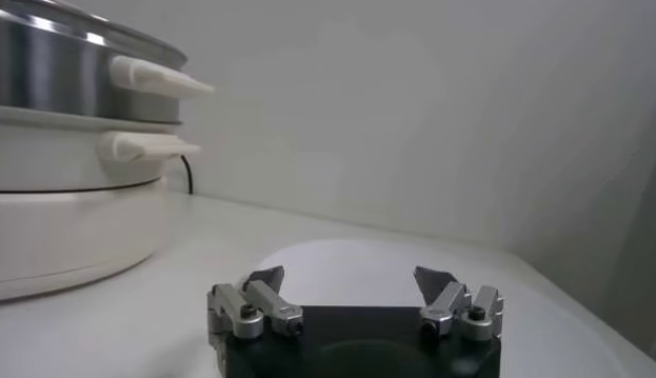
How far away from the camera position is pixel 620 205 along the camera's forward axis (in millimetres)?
619

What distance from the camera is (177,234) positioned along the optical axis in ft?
1.535

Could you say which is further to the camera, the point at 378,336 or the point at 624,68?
the point at 624,68

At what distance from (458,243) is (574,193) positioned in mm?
229

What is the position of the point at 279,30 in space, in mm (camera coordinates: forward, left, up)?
(620, 87, 285)

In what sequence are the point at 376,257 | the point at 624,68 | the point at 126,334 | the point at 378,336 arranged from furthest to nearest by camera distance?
the point at 624,68, the point at 376,257, the point at 126,334, the point at 378,336

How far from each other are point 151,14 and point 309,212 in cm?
46.8

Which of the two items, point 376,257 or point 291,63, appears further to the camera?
point 291,63

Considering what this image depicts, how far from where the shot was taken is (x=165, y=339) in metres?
0.254

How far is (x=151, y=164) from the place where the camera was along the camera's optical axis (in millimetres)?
336

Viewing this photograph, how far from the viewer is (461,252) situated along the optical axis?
1.970ft

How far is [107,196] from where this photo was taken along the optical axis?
29.6 cm

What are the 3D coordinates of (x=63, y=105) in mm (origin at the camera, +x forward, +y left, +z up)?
(252, 191, 60)

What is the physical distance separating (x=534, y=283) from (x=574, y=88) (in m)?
0.350

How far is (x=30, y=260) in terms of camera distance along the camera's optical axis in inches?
10.21

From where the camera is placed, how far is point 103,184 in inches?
11.46

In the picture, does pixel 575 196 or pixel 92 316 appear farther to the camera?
pixel 575 196

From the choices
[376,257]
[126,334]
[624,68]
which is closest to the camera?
[126,334]

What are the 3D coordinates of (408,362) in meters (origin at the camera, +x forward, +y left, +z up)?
(0.125, -0.029, -0.064)

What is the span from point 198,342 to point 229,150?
462 mm

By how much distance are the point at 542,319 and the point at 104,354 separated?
0.389 meters

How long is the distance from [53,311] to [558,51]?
0.761 metres

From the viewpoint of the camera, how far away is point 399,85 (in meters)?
0.617
